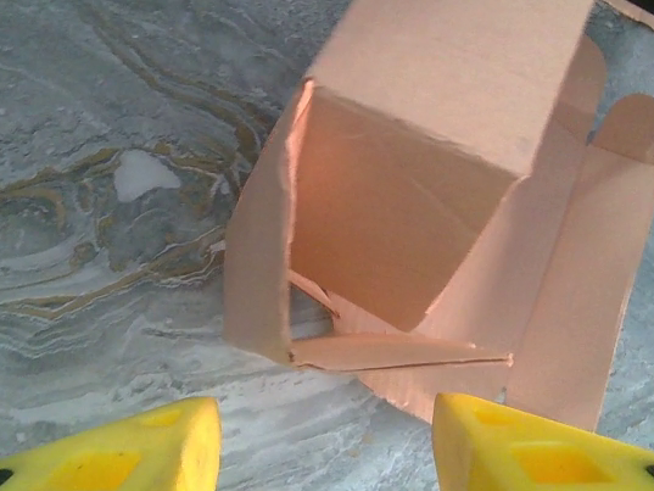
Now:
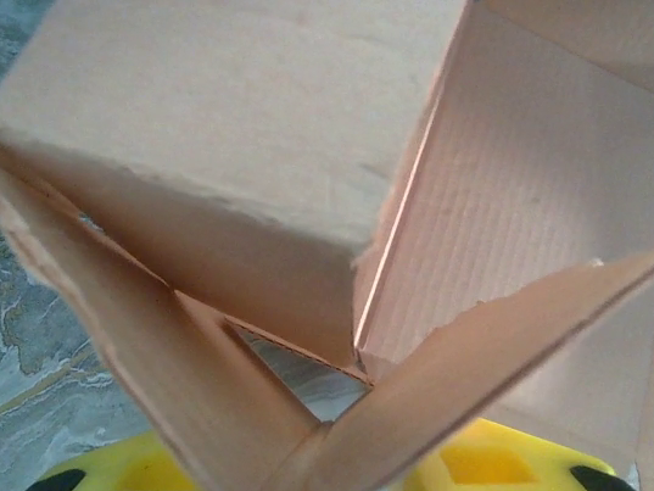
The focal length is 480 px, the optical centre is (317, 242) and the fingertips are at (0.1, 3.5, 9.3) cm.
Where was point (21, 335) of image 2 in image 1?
[111, 240]
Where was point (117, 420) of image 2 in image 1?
[181, 315]
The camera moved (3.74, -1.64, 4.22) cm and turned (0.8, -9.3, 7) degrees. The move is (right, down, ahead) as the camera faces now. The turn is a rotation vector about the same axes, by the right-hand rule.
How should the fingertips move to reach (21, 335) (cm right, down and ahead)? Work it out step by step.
In image 1: (111, 240)
Lens distortion: small
Without the rotation = (111, 240) rotated by (-0.8, 9.3, -7) degrees = (199, 266)
Parallax in x = 199 − 21 = 178 px
Pixels from centre = 199 − 317 = -118 px
Depth = (focal length × move right − pixels from centre × move ahead) / parallax = (480 × 3.74 − (-118) × 4.22) / 178 = (1795.2 − (-497.96)) / 178 = 2293.16 / 178 = 12.9 cm
Right of the camera ≈ -8.1 cm
Down from the camera ≈ 2.6 cm
Offset = (right, down, depth) − fingertips = (-8.1, 2.6, 12.9) − (0.1, 3.5, 9.3) = (-8.2, -0.9, 3.6) cm
Between the fingers? no
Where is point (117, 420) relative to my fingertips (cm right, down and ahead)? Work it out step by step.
In image 1: (181, 315)
Lens distortion: small
Without the rotation = (181, 315) rotated by (-0.8, 9.3, -7) degrees = (272, 330)
Parallax in x = 272 − 117 = 155 px
Pixels from centre = 272 − 317 = -45 px
Depth = (focal length × move right − pixels from centre × move ahead) / parallax = (480 × 3.74 − (-45) × 4.22) / 155 = (1795.2 − (-189.9)) / 155 = 1985.1 / 155 = 12.8 cm
Right of the camera = (x − centre x) × depth / focal length = (117 − 317) × 12.8 / 480 = -5.3 cm
Down from the camera = (y − centre y) × depth / focal length = (420 − 242) × 12.8 / 480 = 4.7 cm
Offset = (right, down, depth) − fingertips = (-5.3, 4.7, 12.8) − (0.1, 3.5, 9.3) = (-5.4, 1.2, 3.5) cm
Between the fingers? no
